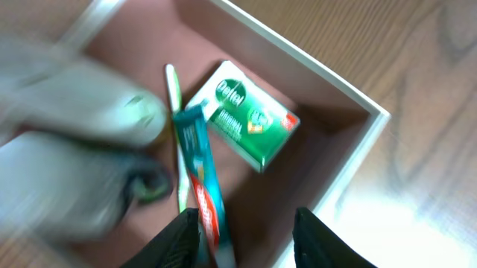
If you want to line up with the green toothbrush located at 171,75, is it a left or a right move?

left

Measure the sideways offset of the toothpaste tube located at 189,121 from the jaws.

left: 4.2 cm

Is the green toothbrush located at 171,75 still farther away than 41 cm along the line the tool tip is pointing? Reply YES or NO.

NO

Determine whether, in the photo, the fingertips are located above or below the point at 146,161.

below

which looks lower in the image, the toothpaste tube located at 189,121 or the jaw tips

the jaw tips

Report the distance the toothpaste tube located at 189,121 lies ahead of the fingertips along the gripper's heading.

11.8 cm

